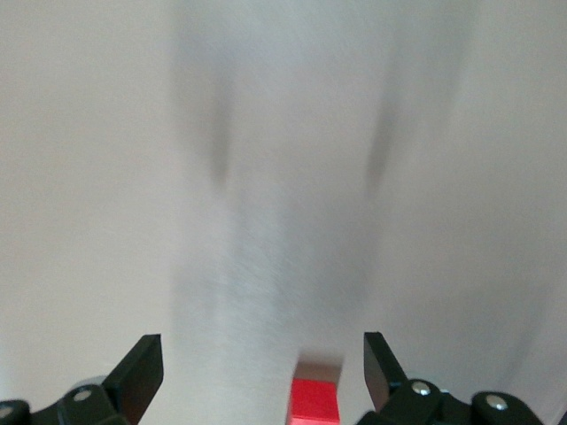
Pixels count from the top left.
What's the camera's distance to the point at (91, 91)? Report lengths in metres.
Approx. 0.197 m
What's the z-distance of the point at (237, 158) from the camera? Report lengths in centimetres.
Approx. 20.9 cm
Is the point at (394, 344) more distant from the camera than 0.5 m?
Nope
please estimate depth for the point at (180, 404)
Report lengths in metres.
Approx. 0.288 m
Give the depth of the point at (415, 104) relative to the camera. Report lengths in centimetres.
Approx. 19.5 cm
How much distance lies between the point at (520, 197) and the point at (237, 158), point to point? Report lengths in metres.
Approx. 0.179 m
